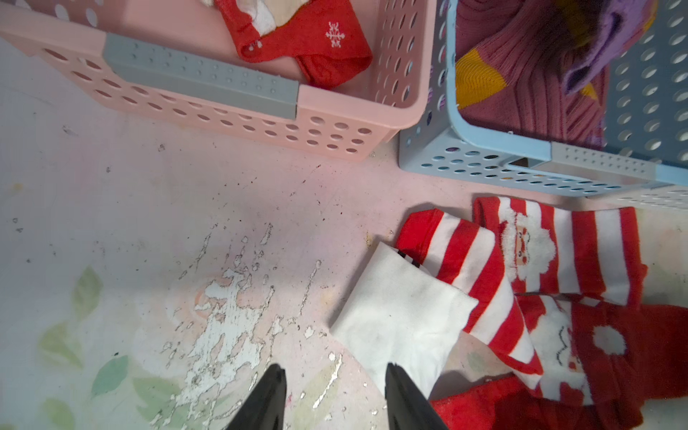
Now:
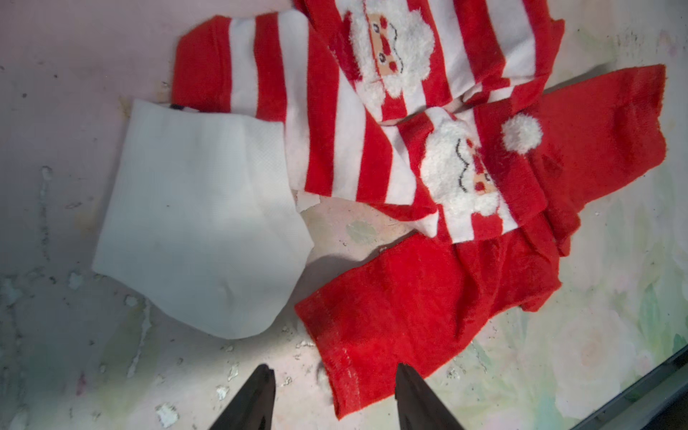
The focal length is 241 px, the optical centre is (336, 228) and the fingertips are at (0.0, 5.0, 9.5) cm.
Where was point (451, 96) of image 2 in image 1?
[558, 290]
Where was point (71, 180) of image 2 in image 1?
[328, 272]
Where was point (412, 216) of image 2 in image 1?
[521, 368]
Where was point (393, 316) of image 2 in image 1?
out of view
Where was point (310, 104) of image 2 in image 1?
[480, 279]
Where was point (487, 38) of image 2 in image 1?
[592, 265]
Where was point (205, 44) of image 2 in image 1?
[425, 221]
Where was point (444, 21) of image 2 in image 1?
[563, 241]
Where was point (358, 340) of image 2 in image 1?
out of view
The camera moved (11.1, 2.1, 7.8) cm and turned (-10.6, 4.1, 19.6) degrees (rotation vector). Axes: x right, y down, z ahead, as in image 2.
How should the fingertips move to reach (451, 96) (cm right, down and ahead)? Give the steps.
Match in image 1: (558, 290)
Lens distortion: small
Without the rotation = (558, 290) rotated by (10.6, -4.1, -19.6) degrees = (528, 173)
Shift in x = 528 − 451 = 77 px
Pixels from centre = 528 − 336 = 192 px
Depth = (focal length × move right − pixels from centre × move ahead) ÷ shift = (241 × 11.1 − 192 × 7.8) ÷ 77 = (2675.1 − 1497.6) ÷ 77 = 1177.5 ÷ 77 = 15.3 cm
Right of the camera ≈ 7.3 cm
Down from the camera ≈ -7.9 cm
From the fingertips = (right, down, depth) − fingertips = (7.3, -7.9, 15.3) − (0.0, 5.0, 9.5) = (7.3, -12.9, 5.8) cm
Between the fingers? no
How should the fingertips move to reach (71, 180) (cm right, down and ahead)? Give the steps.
Match in image 1: (328, 272)
Lens distortion: small
Without the rotation = (328, 272) rotated by (10.6, -4.1, -19.6) degrees = (319, 231)
Shift in x = 319 − 71 = 248 px
Pixels from centre = 319 − 336 = -17 px
Depth = (focal length × move right − pixels from centre × move ahead) ÷ shift = (241 × 11.1 − (-17) × 7.8) ÷ 248 = (2675.1 − (-132.6)) ÷ 248 = 2807.7 ÷ 248 = 11.3 cm
Right of the camera = (x − centre x) × depth ÷ focal length = (71 − 336) × 11.3 ÷ 241 = -12.4 cm
Down from the camera = (y − centre y) × depth ÷ focal length = (180 − 228) × 11.3 ÷ 241 = -2.3 cm
From the fingertips = (right, down, depth) − fingertips = (-12.4, -2.3, 11.3) − (0.0, 5.0, 9.5) = (-12.4, -7.3, 1.8) cm
Between the fingers? no
